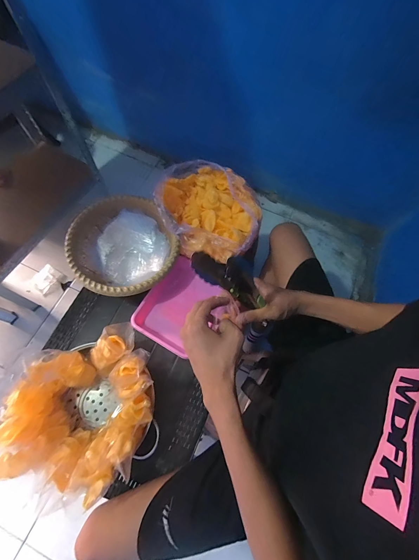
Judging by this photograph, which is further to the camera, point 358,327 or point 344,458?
point 358,327

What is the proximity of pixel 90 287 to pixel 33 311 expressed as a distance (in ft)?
2.535

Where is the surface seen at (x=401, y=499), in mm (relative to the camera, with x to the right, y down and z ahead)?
(144, 164, 196)

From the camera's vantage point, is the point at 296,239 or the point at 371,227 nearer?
the point at 296,239

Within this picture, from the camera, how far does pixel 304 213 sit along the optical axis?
1441 millimetres

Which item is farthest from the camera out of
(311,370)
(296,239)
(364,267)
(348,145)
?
(364,267)

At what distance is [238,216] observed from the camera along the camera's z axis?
730mm

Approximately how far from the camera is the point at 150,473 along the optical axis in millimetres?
587

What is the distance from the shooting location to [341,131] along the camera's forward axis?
955 millimetres

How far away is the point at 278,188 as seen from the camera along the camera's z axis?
57.03 inches

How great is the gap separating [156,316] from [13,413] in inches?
13.16

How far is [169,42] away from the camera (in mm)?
1015

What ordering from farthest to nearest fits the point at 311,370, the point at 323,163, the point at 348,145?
the point at 323,163 → the point at 348,145 → the point at 311,370

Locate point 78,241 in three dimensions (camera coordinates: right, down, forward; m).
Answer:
(-0.338, -0.100, 0.674)

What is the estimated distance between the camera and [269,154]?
1244mm

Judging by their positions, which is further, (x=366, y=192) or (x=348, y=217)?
(x=348, y=217)

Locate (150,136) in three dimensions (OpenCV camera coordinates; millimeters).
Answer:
(-355, -860, 1571)

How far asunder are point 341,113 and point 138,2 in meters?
0.820

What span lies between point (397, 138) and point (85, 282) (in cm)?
115.7

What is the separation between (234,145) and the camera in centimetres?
133.4

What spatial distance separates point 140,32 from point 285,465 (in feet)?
4.763

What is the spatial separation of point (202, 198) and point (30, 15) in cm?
127.4

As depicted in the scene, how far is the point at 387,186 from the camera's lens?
1205mm
